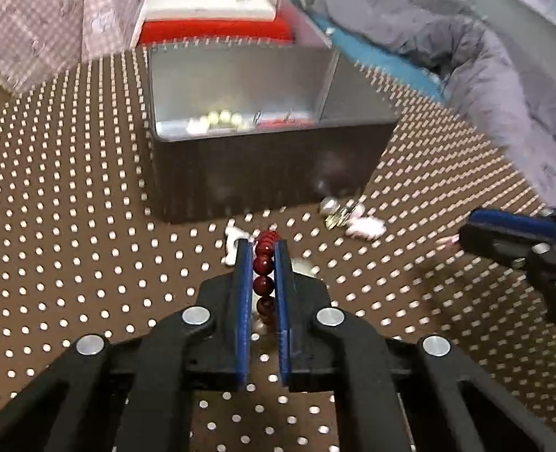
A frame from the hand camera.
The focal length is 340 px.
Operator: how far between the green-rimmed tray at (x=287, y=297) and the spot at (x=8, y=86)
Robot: This image doesn't seem to have a green-rimmed tray in it.
